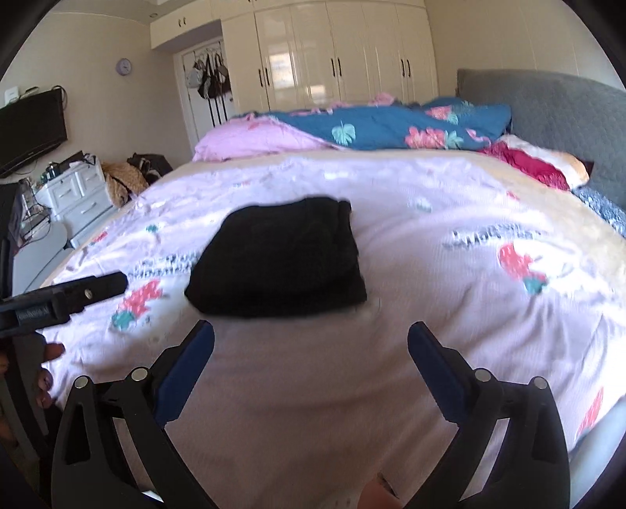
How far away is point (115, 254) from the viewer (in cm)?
42.1

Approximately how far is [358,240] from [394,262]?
72 mm

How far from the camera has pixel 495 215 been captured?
0.360 meters

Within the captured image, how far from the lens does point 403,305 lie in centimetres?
22.9

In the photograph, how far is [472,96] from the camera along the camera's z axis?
121.0 centimetres

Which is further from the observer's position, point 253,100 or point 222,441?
point 253,100

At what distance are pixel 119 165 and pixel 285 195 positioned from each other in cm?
191.1

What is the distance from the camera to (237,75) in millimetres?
2028

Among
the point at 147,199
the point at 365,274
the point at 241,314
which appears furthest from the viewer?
the point at 147,199

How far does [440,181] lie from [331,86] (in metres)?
2.327

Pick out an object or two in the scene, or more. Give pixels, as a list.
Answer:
- TV (31, 131)

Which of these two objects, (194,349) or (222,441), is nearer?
(194,349)

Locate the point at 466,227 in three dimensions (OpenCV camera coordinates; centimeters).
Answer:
(26.3, -5.0, 34.6)

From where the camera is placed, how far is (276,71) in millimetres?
2027

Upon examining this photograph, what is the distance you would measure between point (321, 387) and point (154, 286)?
315 mm

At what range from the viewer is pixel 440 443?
0.368 feet

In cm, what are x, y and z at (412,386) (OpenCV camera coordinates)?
(7.6, 9.8, 15.2)

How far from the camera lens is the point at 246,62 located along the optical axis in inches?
76.03
